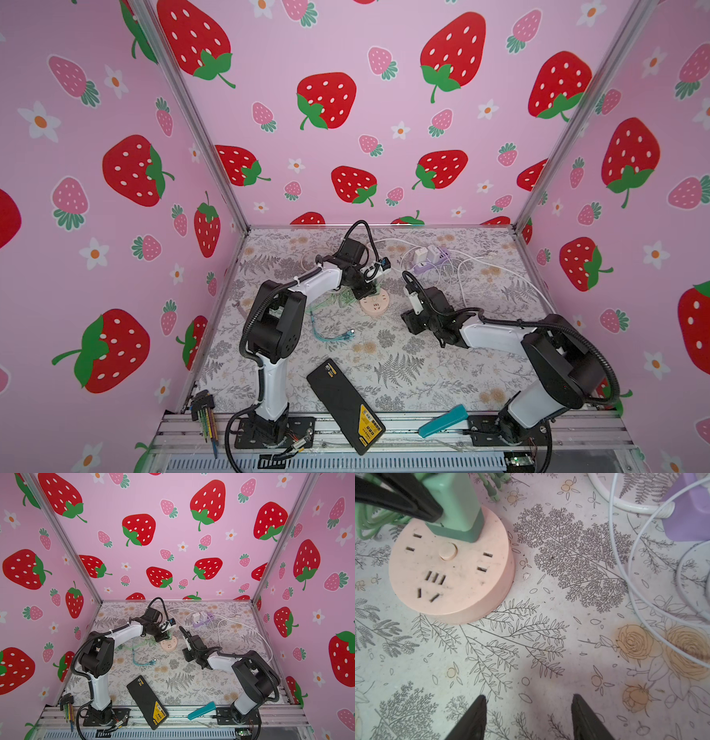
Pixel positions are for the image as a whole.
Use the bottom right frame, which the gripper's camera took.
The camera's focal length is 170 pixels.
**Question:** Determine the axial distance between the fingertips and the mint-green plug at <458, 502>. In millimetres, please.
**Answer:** 52 mm

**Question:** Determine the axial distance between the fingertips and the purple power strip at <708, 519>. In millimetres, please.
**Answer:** 86 mm

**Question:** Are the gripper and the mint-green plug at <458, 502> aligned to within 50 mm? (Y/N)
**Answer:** N

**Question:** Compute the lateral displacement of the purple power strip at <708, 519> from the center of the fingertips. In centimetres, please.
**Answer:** Right by 14.7 cm

